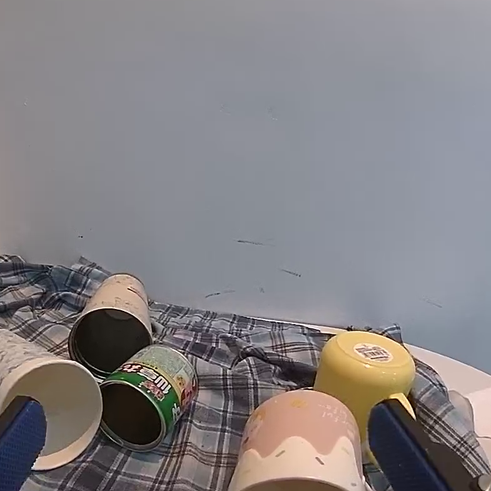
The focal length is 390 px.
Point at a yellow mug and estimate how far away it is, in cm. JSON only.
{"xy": [368, 369], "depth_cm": 26.5}
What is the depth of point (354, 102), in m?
0.462
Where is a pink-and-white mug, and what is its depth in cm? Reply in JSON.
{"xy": [299, 481], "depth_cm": 17.0}
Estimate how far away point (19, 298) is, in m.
0.507
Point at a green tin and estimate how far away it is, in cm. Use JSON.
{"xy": [152, 394], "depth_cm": 26.8}
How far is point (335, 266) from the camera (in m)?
0.543
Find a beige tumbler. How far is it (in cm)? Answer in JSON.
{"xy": [115, 322], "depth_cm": 37.6}
